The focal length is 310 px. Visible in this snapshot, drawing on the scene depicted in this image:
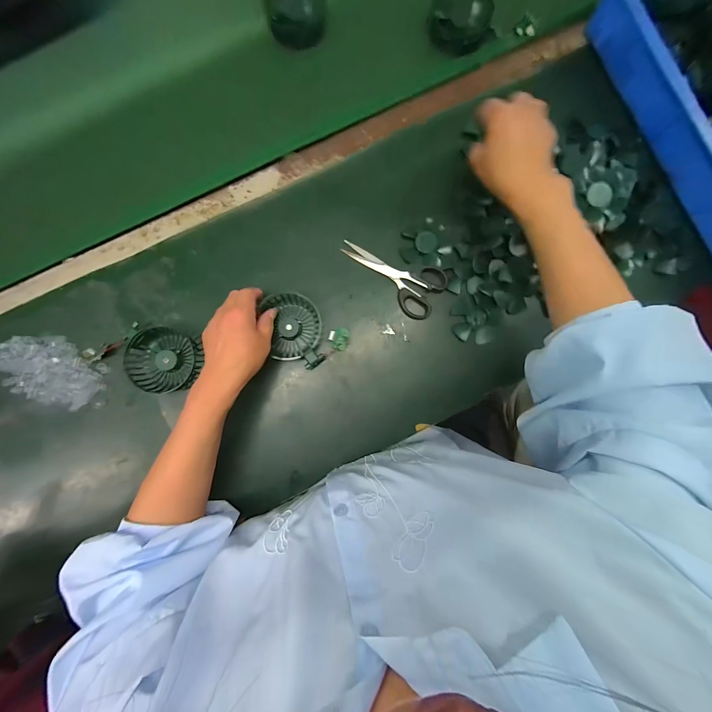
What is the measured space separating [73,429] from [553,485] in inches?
22.55

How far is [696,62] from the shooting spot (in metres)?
0.43

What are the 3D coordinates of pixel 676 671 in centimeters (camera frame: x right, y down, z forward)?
(15.4, 15.1, 14.7)

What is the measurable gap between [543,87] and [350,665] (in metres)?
0.73

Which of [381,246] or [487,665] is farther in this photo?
[381,246]

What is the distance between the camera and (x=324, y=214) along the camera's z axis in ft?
1.46

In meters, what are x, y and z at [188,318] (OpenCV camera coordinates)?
(-0.240, -0.054, 0.440)

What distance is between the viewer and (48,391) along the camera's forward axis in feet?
1.39

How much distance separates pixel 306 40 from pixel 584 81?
0.42m

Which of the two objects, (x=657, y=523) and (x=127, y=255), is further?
(x=127, y=255)

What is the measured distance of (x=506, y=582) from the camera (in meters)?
0.20

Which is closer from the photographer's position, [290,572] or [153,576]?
[290,572]

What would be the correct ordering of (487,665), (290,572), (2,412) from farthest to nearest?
(2,412) → (290,572) → (487,665)

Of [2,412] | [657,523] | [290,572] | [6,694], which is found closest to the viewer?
[657,523]

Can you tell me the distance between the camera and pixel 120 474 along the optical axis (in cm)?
42.0

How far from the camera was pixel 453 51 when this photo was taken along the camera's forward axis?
0.47 m

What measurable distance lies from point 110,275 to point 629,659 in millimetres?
614

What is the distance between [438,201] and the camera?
0.43 m

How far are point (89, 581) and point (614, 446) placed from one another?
475 millimetres

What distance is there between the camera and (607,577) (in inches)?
7.09

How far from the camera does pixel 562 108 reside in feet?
1.52

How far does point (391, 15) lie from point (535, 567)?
687mm

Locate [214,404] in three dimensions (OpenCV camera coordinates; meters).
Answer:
(-0.153, 0.053, 0.333)
